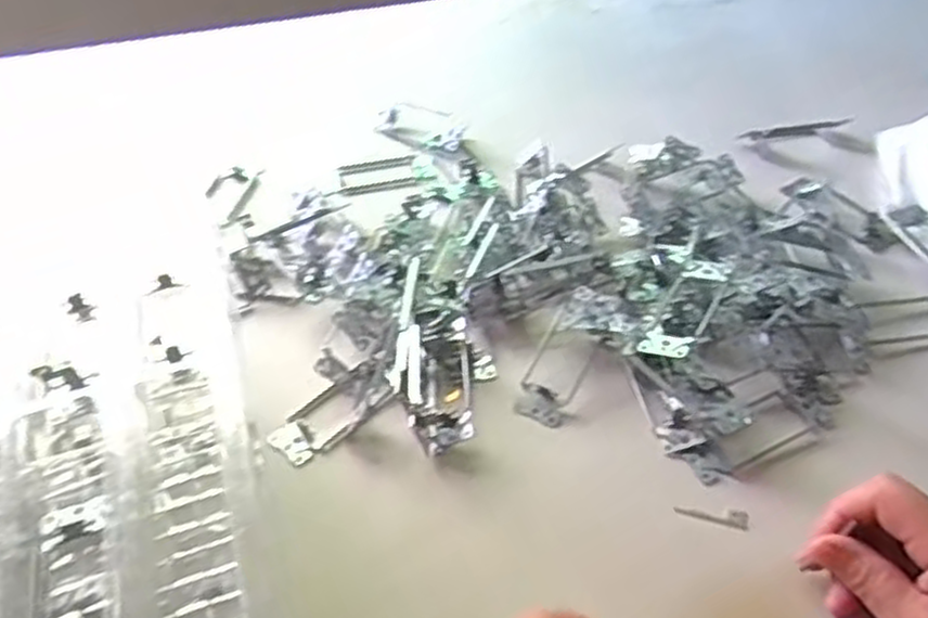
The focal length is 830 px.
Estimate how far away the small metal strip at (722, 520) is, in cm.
50.2
